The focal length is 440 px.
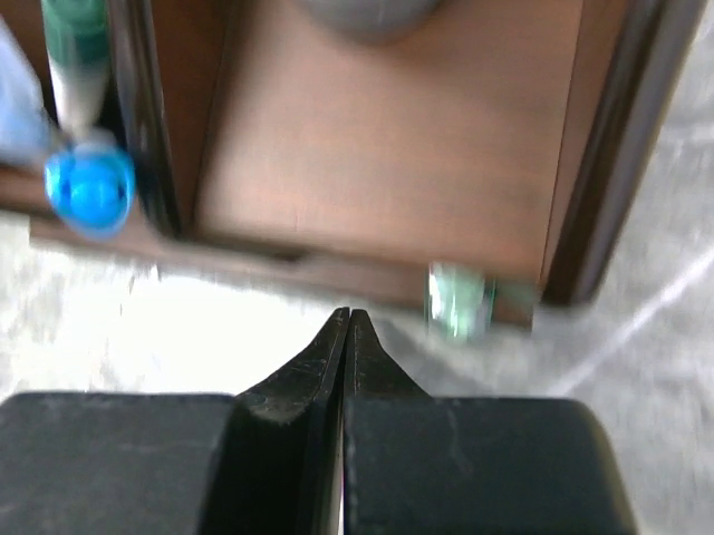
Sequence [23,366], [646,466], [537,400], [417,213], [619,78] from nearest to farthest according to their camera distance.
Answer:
[537,400] < [619,78] < [417,213] < [646,466] < [23,366]

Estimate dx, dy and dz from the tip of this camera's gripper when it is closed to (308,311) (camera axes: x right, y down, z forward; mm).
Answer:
(-17, 0, 23)

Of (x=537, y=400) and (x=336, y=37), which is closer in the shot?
(x=537, y=400)

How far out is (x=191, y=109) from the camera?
0.269ft

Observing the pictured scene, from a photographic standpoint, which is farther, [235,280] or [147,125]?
[235,280]

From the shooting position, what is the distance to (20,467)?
0.030m

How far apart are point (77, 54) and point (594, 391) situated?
0.577 ft

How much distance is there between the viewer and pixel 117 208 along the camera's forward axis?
0.073m

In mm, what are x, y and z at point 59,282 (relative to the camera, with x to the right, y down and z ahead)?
(-135, 8, 192)

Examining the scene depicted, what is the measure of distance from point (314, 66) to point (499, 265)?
5.4cm

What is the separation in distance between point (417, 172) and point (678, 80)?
132 mm

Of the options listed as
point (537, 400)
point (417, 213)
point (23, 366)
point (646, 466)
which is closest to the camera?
point (537, 400)

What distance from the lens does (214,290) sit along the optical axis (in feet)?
0.589

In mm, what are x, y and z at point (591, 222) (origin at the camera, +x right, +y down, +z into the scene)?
(38, -7, 74)

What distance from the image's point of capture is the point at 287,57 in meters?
0.088

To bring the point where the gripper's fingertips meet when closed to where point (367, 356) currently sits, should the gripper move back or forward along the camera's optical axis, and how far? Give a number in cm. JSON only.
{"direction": "back", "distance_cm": 5.0}

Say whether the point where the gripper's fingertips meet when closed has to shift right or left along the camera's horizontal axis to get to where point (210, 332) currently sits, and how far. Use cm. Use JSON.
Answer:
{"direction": "left", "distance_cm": 5.8}

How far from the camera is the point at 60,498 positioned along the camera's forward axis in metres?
0.029

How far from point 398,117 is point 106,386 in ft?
0.572

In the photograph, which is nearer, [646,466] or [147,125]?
[147,125]

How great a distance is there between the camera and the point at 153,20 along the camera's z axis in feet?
0.230

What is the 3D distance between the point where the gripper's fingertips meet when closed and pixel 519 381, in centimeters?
6.6

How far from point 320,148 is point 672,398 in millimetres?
148

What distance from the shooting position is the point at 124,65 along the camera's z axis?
0.233 feet

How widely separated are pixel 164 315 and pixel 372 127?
13.8 cm

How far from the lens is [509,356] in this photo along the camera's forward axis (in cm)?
15.9

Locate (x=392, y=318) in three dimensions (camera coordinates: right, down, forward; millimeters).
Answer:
(10, 20, 167)
